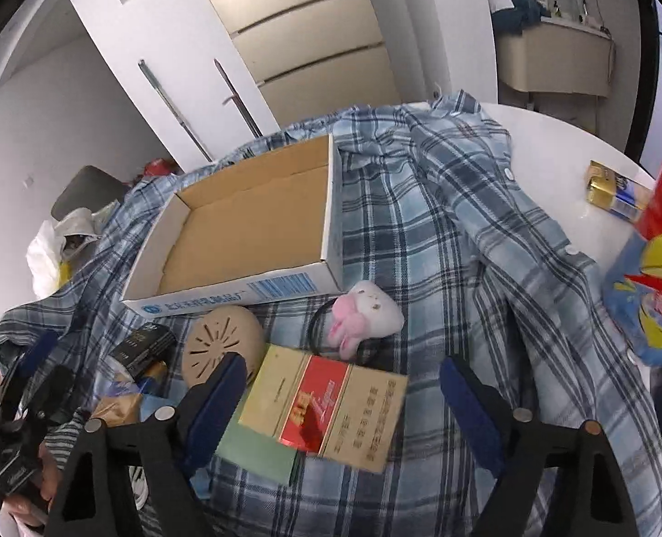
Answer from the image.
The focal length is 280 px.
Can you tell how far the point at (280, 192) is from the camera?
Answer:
31.7cm
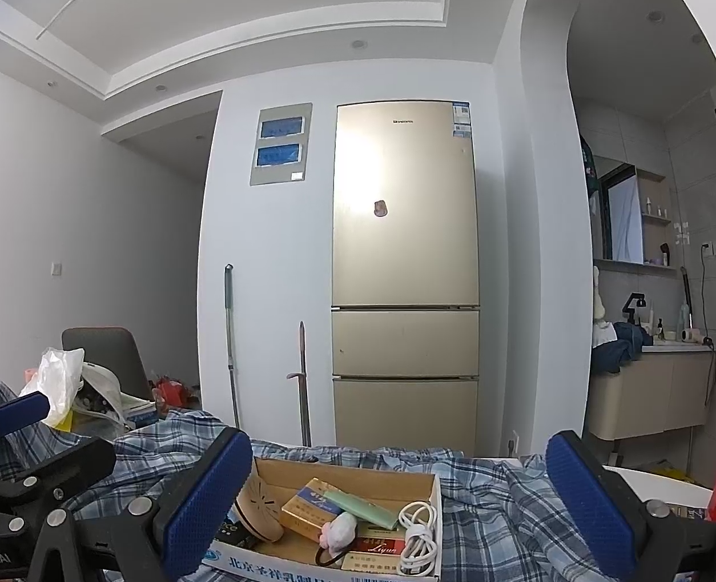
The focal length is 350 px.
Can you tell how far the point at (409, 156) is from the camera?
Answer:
123.5cm
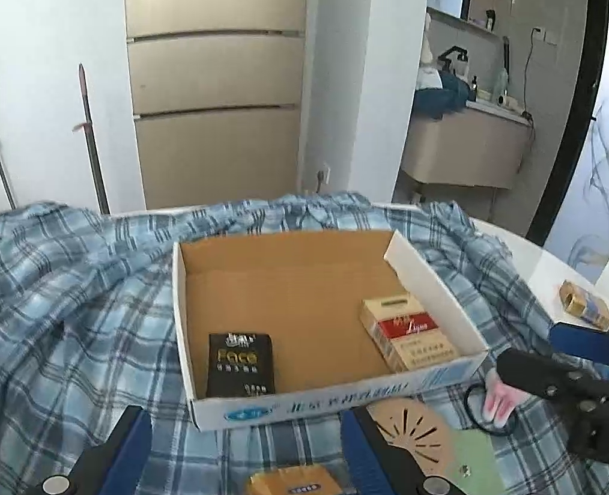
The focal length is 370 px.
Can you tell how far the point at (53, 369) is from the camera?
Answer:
24.2cm
